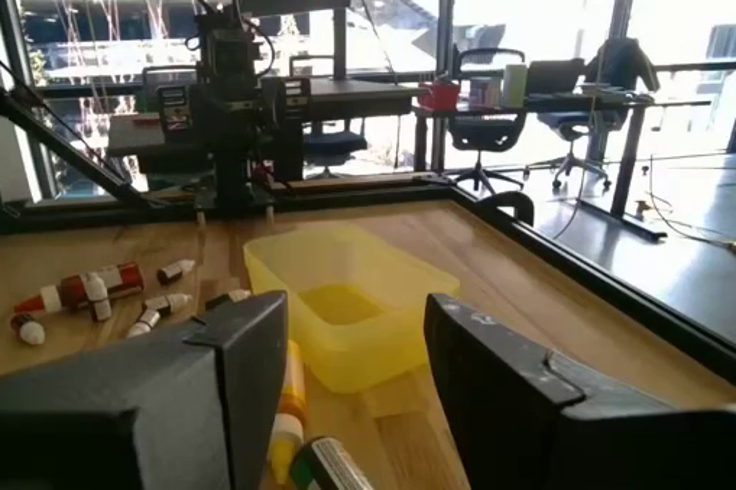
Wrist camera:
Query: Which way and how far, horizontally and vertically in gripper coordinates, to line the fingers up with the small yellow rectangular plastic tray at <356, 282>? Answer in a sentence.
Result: The alignment correction needed for the small yellow rectangular plastic tray at <356, 282> in the end effector's frame is 2.9 centimetres right and 17.3 centimetres down.
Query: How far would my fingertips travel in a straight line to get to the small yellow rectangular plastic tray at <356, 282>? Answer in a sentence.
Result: The straight-line distance between the gripper tips and the small yellow rectangular plastic tray at <356, 282> is 39.8 centimetres.
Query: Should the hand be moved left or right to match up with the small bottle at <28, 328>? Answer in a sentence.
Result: To bring the tool in line with the small bottle at <28, 328>, nudge it left.
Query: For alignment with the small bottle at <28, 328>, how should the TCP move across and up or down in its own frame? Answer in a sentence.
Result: The alignment correction needed for the small bottle at <28, 328> in gripper coordinates is 27.3 centimetres left and 17.4 centimetres down.
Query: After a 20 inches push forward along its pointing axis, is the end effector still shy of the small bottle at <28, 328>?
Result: No.
